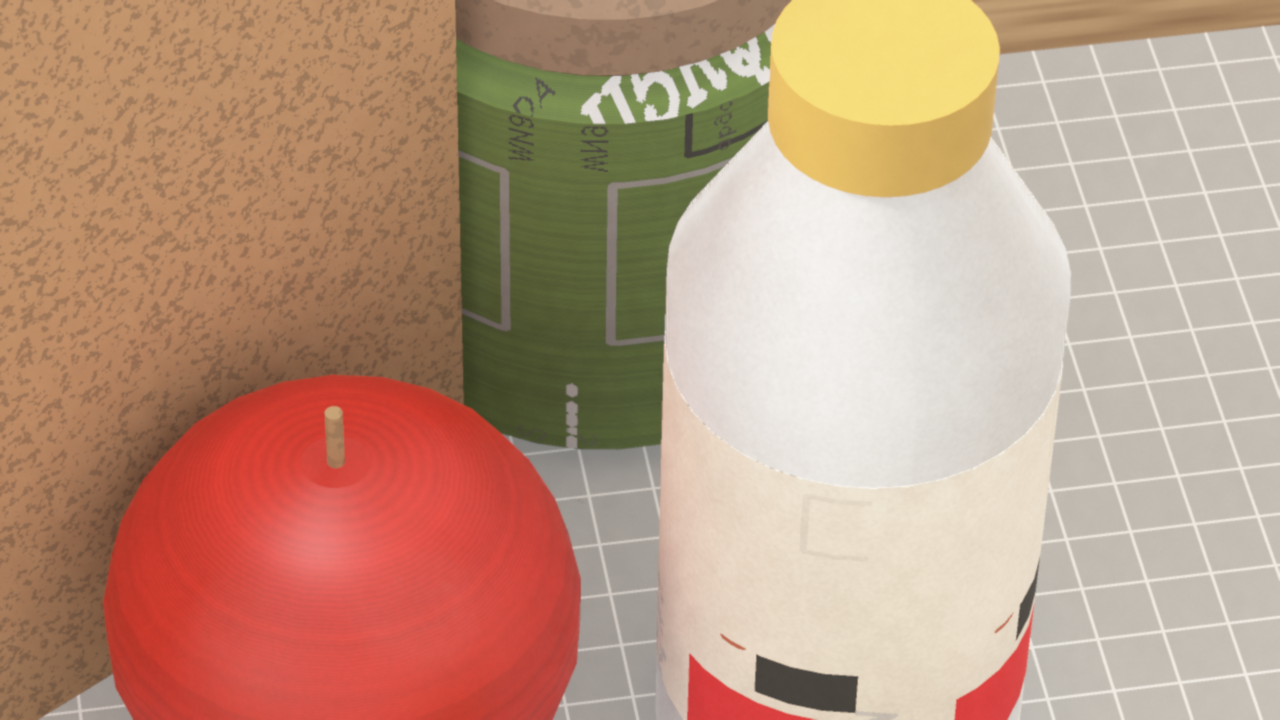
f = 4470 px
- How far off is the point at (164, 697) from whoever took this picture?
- 63.3 cm
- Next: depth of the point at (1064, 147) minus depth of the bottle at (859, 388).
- 17.7 cm
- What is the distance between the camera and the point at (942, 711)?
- 64.7 cm
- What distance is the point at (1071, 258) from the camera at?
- 75.4 cm
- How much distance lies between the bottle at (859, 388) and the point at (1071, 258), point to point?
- 16.5 cm
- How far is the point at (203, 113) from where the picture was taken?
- 62.5 cm
